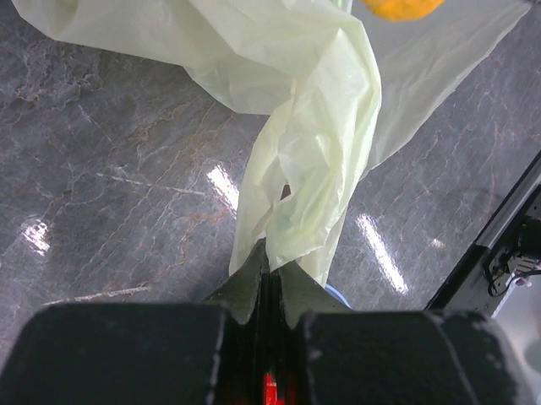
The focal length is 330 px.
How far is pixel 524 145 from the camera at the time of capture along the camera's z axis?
0.52 m

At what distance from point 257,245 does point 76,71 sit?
0.17m

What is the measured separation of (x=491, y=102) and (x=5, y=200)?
0.54 m

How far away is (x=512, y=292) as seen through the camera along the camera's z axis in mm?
569

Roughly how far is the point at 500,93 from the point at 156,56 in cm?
46.3

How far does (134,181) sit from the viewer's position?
23.3 centimetres

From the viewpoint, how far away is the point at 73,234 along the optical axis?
218 mm

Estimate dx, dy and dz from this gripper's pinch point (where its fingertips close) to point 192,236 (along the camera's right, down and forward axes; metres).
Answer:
(-0.064, 0.007, 0.111)

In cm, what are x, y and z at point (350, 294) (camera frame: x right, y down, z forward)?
(8.2, 9.9, 36.2)

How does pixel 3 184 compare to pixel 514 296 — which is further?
pixel 514 296

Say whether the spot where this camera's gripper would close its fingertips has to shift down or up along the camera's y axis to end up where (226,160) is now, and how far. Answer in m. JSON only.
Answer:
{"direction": "up", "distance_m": 0.053}

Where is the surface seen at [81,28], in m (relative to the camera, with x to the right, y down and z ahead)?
(-0.117, -0.106, 0.197)

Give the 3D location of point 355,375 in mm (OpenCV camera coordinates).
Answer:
(8, 16, 31)

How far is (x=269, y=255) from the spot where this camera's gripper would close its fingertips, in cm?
3.0

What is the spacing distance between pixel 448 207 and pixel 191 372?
18.37 inches

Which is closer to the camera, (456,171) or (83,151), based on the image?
(83,151)

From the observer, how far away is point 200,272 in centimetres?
26.8

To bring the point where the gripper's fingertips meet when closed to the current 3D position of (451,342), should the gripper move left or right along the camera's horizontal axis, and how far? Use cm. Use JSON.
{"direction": "right", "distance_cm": 1.9}

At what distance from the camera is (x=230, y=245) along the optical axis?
278mm

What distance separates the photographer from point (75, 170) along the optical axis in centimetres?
21.3

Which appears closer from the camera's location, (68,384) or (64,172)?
(68,384)

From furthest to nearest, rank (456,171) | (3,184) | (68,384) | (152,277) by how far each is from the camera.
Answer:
(456,171), (152,277), (3,184), (68,384)

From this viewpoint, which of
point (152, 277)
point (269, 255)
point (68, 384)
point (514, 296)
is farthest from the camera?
point (514, 296)

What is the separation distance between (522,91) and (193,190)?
0.52 metres

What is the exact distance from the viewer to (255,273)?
0.10 m

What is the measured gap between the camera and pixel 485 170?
46.7 centimetres
